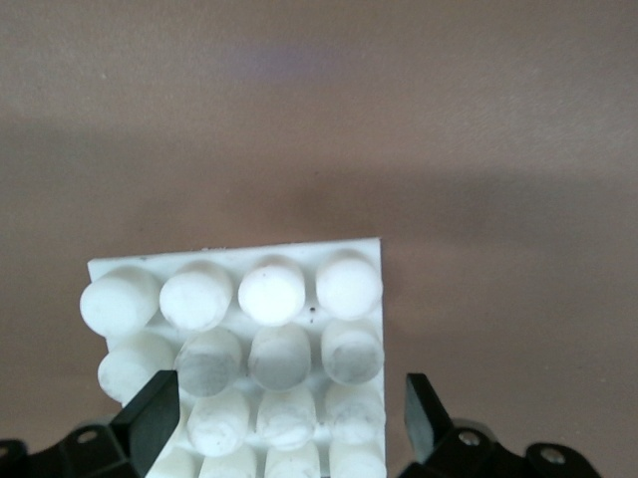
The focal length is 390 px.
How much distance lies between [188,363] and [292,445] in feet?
0.204

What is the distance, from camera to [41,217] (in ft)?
0.538

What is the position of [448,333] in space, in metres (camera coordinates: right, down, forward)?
(0.062, 0.046, 0.189)

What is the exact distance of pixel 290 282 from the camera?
0.520ft

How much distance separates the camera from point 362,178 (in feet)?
0.548

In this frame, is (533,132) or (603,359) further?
(603,359)

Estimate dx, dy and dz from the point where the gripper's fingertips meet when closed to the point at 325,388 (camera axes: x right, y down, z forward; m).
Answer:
(0.013, 0.014, 0.028)

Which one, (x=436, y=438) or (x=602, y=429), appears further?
(x=602, y=429)

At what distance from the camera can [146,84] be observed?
15.2 cm

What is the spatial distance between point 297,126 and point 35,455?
0.137m

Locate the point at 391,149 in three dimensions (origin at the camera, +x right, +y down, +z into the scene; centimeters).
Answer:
(3.0, -3.9, 16.4)

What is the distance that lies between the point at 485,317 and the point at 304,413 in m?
0.098

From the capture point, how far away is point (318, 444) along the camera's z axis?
201 mm

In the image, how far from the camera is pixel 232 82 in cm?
15.4

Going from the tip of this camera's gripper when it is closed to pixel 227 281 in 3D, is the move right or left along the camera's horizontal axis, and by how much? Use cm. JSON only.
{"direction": "left", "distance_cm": 3.0}

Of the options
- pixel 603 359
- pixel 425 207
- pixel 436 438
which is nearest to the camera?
pixel 436 438

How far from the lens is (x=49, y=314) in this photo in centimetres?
17.6

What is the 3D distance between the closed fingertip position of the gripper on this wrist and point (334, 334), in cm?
2.6

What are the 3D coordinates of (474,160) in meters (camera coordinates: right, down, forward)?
(0.066, -0.035, 0.167)

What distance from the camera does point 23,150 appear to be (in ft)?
0.513

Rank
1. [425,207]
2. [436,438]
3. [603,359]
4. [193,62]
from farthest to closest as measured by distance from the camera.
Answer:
[603,359]
[425,207]
[193,62]
[436,438]

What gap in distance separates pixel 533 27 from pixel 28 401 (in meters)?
0.285

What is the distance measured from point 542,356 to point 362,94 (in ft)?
0.516

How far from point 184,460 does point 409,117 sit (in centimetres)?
19.7

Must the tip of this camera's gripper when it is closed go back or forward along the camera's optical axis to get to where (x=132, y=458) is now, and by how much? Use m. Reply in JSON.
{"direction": "back", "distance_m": 0.051}

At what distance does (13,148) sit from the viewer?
0.156 metres

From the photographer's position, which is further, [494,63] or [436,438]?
[494,63]
